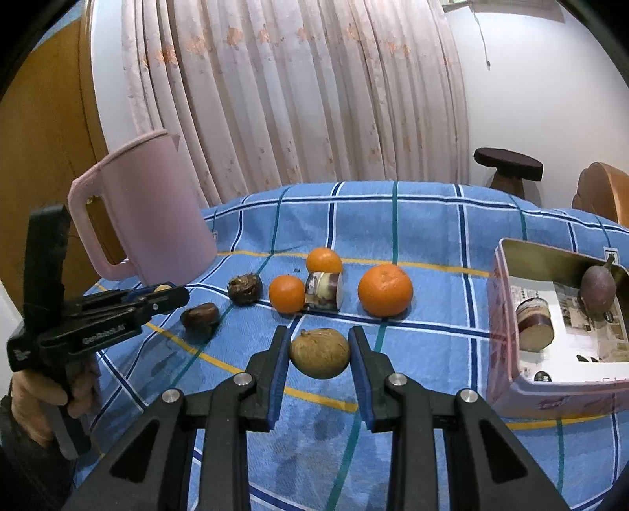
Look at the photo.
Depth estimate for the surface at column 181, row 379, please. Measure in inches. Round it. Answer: 7 inches
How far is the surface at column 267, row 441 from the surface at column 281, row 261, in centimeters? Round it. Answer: 21 centimeters
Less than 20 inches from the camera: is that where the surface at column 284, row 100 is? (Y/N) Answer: N
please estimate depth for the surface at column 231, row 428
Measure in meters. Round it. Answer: 0.05 meters
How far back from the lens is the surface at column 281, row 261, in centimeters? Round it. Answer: 30 centimeters
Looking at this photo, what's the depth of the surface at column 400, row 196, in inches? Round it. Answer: 10 inches
